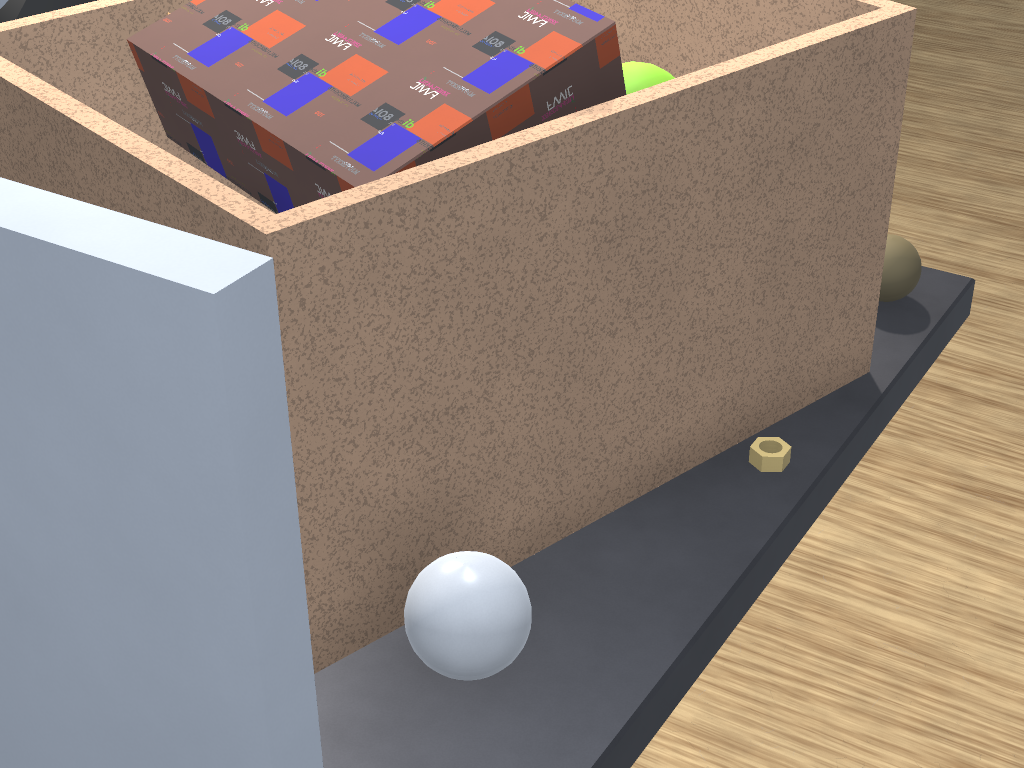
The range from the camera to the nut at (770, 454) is 32.7 inches.
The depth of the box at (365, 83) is 27.9 inches.
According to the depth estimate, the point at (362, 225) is 24.2 inches from the camera.
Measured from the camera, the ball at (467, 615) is 26.1 inches away.
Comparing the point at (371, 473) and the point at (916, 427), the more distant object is the point at (916, 427).
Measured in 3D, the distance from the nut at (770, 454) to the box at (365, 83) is 11.6 inches.
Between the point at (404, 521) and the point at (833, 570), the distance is 47.1 inches.
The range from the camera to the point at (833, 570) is 71.2 inches.
